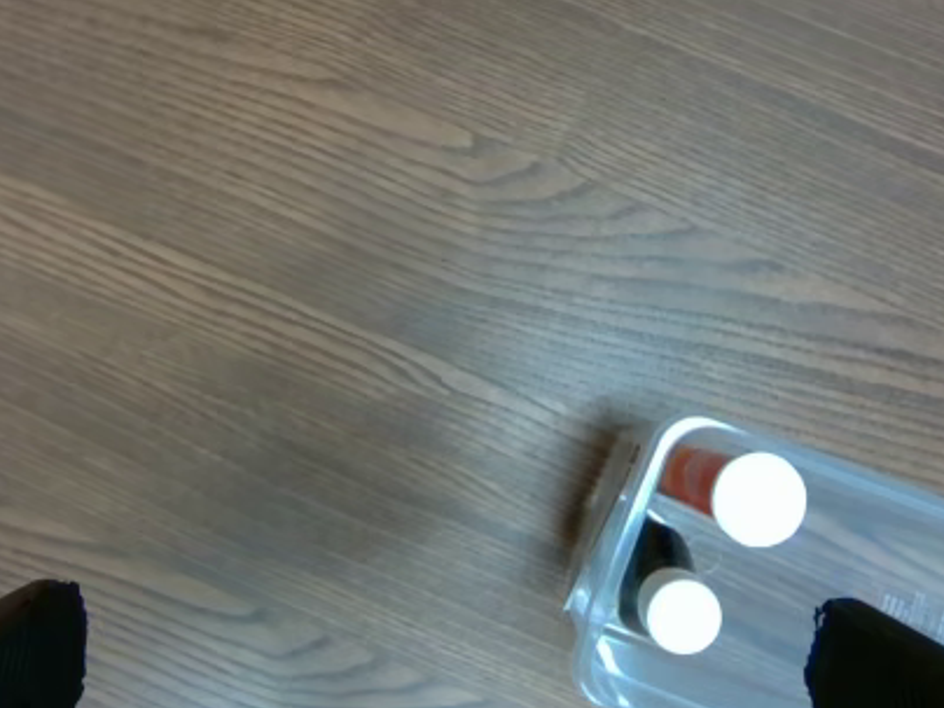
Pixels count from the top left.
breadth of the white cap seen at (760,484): 0.034 m
